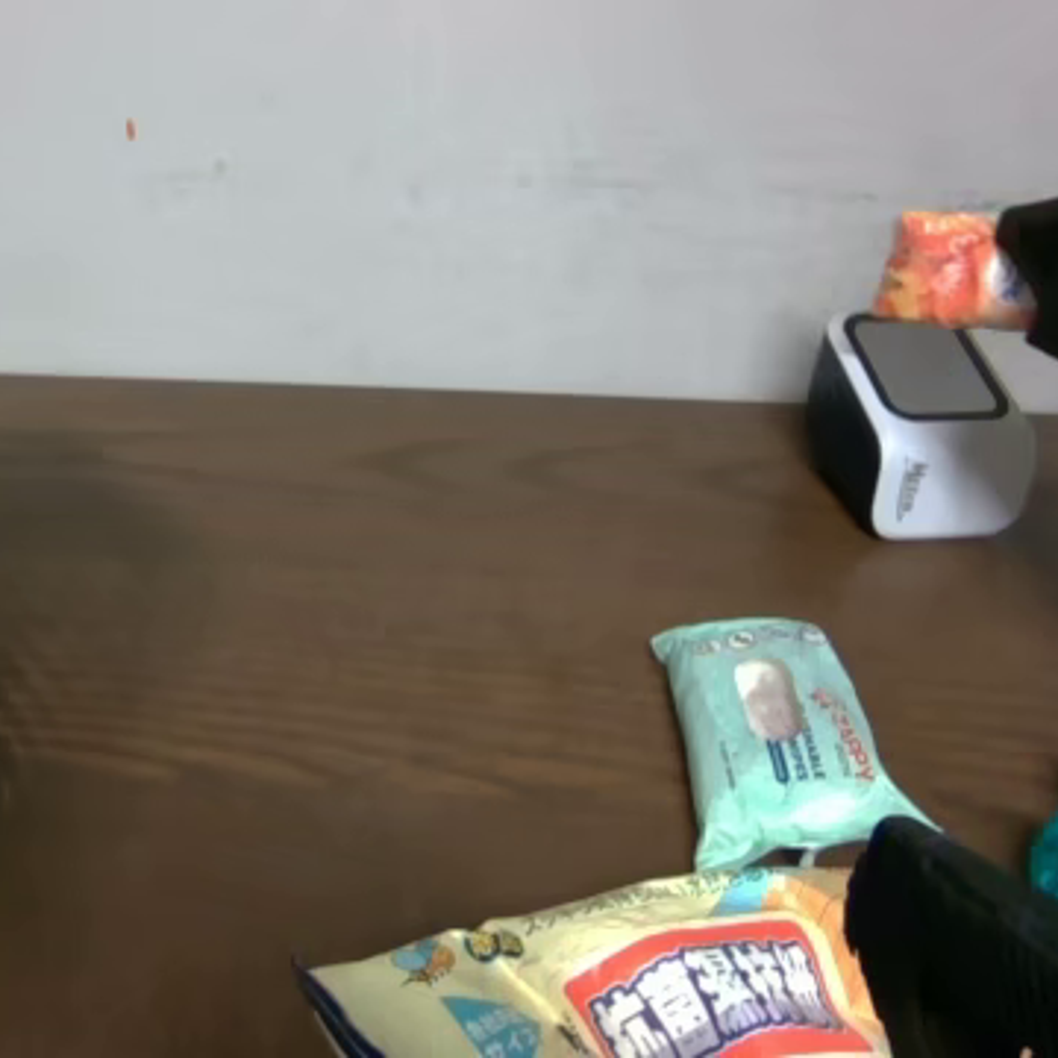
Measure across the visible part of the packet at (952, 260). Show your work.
Real size ~ 5.0 cm
Endpoints: (952, 213), (952, 324)
Apparent size = 324 - 213 = 111 px
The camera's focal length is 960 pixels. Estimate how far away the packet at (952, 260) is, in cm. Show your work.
Depth = focal length * real size / apparent size = 960 * 5.0 / 111 = 43.2 cm
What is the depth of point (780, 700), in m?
0.369
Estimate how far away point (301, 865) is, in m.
0.347
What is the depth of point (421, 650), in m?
0.441
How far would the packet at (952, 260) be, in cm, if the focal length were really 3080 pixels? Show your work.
Depth = focal length * real size / apparent size = 3080 * 5.0 / 111 = 138.7 cm
